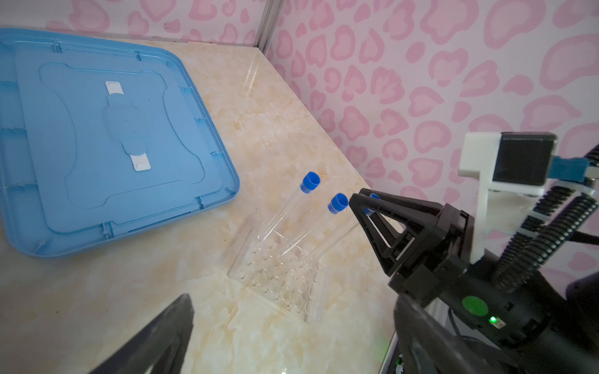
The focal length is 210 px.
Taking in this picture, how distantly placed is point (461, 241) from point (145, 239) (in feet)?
1.091

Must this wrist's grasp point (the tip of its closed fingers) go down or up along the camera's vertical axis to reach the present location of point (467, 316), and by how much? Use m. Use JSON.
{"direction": "down", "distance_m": 0.046}

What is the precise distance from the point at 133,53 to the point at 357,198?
46.6 centimetres

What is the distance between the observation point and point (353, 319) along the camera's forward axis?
0.337 meters

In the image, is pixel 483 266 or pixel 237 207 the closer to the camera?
pixel 483 266

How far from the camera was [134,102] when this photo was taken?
0.341m

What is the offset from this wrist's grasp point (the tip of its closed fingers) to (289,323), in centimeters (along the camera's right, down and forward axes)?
(-0.3, 12.6, 19.6)

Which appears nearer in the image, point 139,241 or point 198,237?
point 139,241

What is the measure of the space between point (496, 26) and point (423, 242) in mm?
430

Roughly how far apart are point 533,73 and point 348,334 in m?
0.506

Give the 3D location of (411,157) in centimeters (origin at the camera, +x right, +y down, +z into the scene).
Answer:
(29.5, -6.5, 51.5)

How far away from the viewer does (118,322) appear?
0.705 feet

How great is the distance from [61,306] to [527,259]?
0.391 m

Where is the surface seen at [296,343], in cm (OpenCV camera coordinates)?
(0.6, 19.8, 28.2)

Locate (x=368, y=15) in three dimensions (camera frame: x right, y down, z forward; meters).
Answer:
(0.174, -0.359, 0.472)

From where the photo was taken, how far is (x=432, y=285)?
160 millimetres

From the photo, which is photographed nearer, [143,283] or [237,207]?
[143,283]

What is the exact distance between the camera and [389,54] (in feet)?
1.548

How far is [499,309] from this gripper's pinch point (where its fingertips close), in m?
0.167

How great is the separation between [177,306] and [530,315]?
225 millimetres

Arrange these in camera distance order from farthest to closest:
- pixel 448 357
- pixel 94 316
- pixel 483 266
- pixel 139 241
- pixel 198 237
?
pixel 198 237, pixel 139 241, pixel 94 316, pixel 483 266, pixel 448 357

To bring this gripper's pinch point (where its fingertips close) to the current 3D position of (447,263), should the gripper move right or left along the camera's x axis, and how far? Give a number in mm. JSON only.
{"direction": "right", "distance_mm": 112}

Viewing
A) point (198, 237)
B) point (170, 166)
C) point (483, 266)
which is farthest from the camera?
point (170, 166)

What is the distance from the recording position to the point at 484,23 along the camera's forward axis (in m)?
0.368

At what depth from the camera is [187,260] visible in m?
0.270

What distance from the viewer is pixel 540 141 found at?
12.7 cm

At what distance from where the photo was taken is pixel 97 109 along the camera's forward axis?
30.6cm
